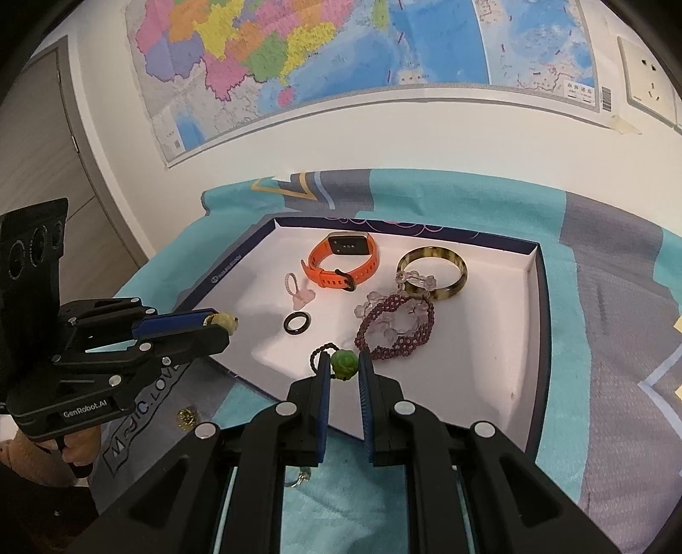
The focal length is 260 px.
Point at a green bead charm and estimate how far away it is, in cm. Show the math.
Position in the image: (344, 360)
Endpoints: (343, 380), (345, 350)
Size in the image = √((345 − 343)² + (380 − 350)²) = 30 px
Actual size ≈ 1.5 cm
Depth = focal length × actual size ÷ size in the image = 260 × 1.5 ÷ 30 = 13.0 cm
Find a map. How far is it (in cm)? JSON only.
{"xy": [245, 79], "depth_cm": 29.4}
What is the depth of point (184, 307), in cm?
22.8
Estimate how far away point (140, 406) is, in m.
0.180
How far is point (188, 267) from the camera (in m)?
0.346
